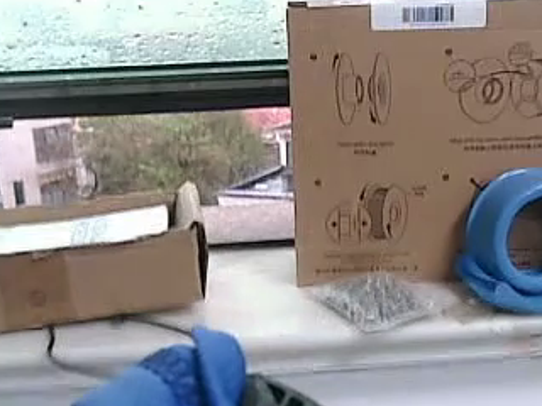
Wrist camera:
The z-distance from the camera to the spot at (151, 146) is 0.977 meters.
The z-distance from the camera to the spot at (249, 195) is 0.982 meters.
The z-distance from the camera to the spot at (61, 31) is 0.906 meters.
